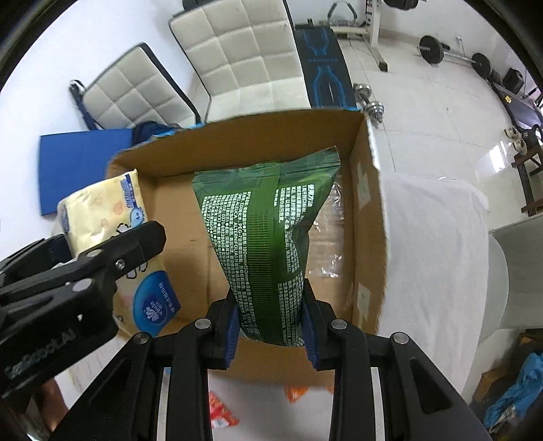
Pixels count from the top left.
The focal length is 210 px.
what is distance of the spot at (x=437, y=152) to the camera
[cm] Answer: I'd say 85.7 cm.
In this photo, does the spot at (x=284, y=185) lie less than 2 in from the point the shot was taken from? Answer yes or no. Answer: no
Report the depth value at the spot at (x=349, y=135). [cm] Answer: Close to 19.1 cm.
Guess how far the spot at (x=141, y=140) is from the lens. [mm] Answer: The depth is 640 mm.
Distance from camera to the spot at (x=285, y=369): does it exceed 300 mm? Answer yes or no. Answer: no
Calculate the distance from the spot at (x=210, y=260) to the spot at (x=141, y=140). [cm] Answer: roughly 67.7 cm
